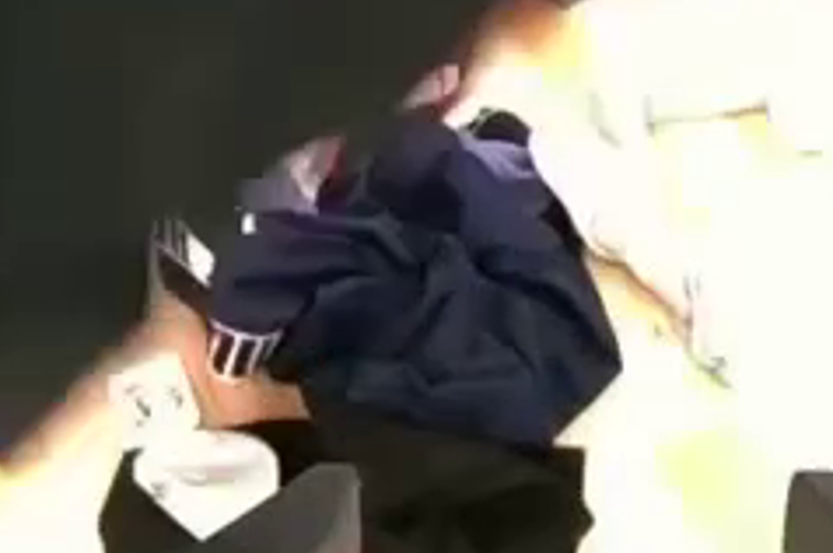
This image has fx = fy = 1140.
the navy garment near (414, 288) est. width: 0.144 m.
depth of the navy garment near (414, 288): 0.483 m.
